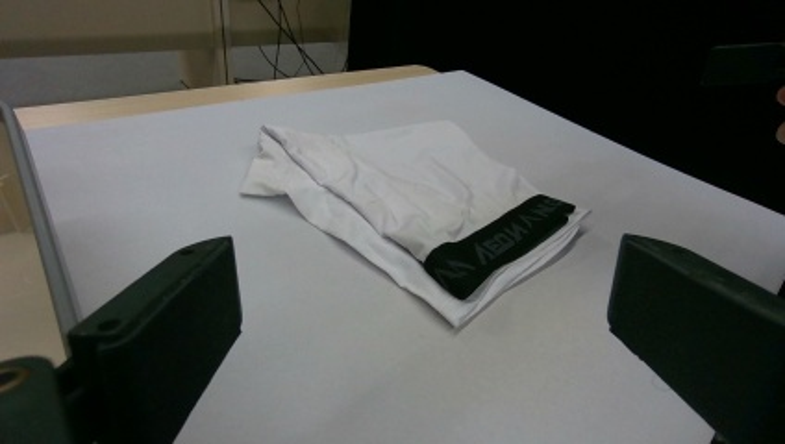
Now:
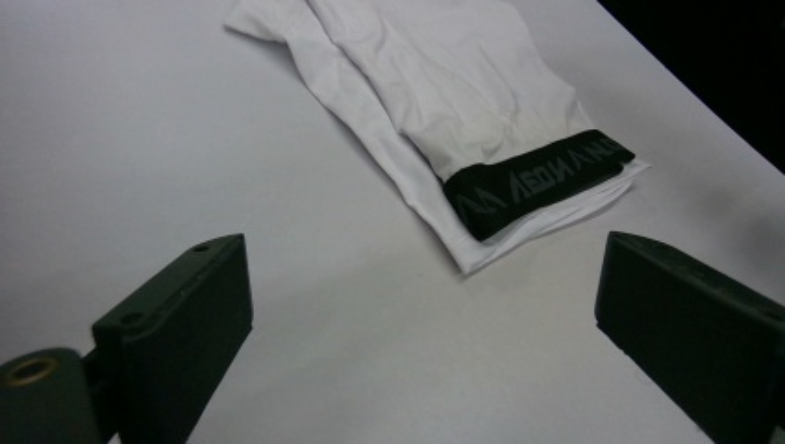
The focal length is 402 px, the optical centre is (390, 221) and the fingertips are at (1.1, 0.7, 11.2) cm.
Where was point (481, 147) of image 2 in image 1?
[447, 230]
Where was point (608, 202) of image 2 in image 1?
[563, 247]
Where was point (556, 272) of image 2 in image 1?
[534, 311]
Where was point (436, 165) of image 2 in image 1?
[415, 252]
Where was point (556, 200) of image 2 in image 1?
[518, 256]
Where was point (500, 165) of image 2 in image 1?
[466, 240]
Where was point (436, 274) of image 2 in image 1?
[433, 333]
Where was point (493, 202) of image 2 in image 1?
[463, 268]
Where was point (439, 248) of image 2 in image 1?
[431, 313]
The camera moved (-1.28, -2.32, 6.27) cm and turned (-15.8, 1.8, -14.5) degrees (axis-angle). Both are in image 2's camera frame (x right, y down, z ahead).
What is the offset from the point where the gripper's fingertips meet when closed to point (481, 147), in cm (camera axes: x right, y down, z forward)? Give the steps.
Match in image 1: (447, 230)
Lens distortion: small
With the camera's turn undone = (447, 230) rotated by (15.8, -1.8, 14.5) degrees = (446, 131)
Disparity in x = 446 - 481 = -35 px
Pixels from centre = 446 - 390 = 56 px
Depth = (focal length · move right - pixels from centre · move ahead) / disparity = (402 · (-1.28) - 56 · 6.27) / (-35) = (-514.56 - 351.12) / (-35) = -865.68 / (-35) = 24.7 cm
Right of the camera = (x - centre x) · depth / focal length = (481 - 390) · 24.7 / 402 = 5.6 cm
Down from the camera = (y - centre y) · depth / focal length = (147 - 221) · 24.7 / 402 = -4.5 cm
Offset = (right, down, depth) - fingertips = (5.6, -4.5, 24.7) - (1.1, 0.7, 11.2) = (4.5, -5.2, 13.5) cm
Between the fingers? no
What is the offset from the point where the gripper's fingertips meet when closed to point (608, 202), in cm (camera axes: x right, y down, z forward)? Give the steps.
Match in image 1: (563, 247)
Lens distortion: small
With the camera's turn undone = (563, 247) rotated by (15.8, -1.8, 14.5) degrees = (551, 178)
Disparity in x = 551 - 608 = -57 px
Pixels from centre = 551 - 390 = 161 px
Depth = (focal length · move right - pixels from centre · move ahead) / disparity = (402 · (-1.28) - 161 · 6.27) / (-57) = (-514.56 - 1009.47) / (-57) = -1524.03 / (-57) = 26.7 cm
Right of the camera = (x - centre x) · depth / focal length = (608 - 390) · 26.7 / 402 = 14.5 cm
Down from the camera = (y - centre y) · depth / focal length = (202 - 221) · 26.7 / 402 = -1.3 cm
Offset = (right, down, depth) - fingertips = (14.5, -1.3, 26.7) - (1.1, 0.7, 11.2) = (13.4, -2.0, 15.5) cm
Between the fingers? no
